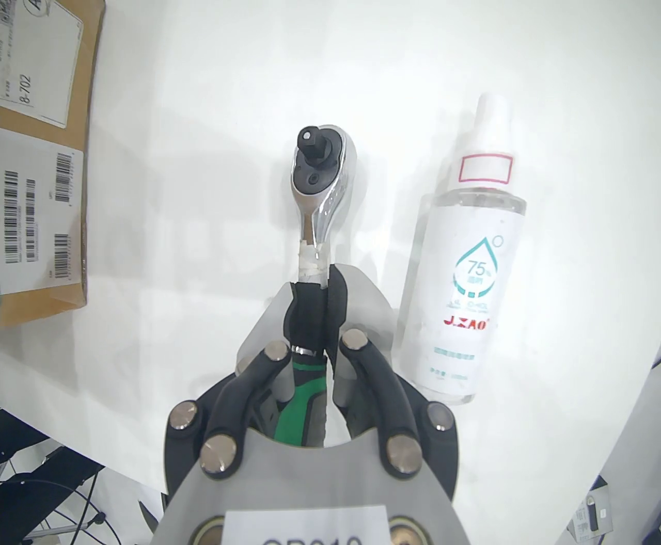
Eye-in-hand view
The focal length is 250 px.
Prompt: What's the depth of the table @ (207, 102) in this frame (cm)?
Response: 15.0

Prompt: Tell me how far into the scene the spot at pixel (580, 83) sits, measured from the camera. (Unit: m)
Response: 0.114

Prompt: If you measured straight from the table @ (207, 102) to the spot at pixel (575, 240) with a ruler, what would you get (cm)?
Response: 22.4

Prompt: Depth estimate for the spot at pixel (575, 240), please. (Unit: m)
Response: 0.125

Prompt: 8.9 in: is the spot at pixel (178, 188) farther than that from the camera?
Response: Nope

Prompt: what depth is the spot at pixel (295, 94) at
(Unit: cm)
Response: 14.0

